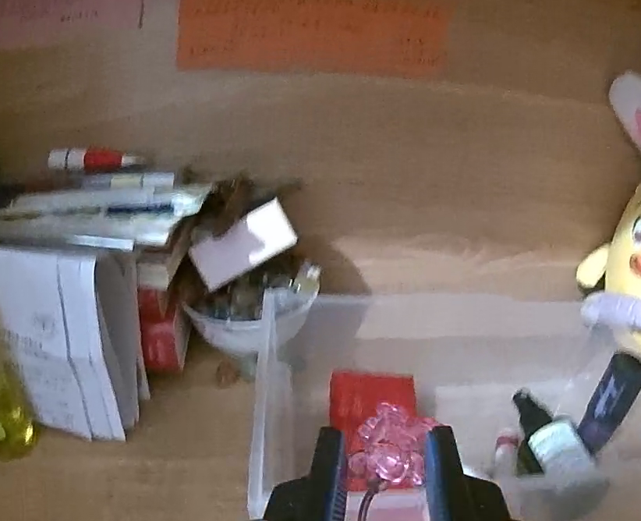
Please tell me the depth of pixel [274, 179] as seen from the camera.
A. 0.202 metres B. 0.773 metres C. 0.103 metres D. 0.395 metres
D
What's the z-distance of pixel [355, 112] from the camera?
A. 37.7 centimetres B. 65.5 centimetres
A
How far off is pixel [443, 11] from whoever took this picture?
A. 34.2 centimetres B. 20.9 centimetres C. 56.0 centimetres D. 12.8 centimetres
A
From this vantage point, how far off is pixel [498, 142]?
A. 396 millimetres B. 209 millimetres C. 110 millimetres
A
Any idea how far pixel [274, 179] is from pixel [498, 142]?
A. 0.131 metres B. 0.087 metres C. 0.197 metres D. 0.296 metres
C
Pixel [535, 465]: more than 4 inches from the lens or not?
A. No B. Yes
B
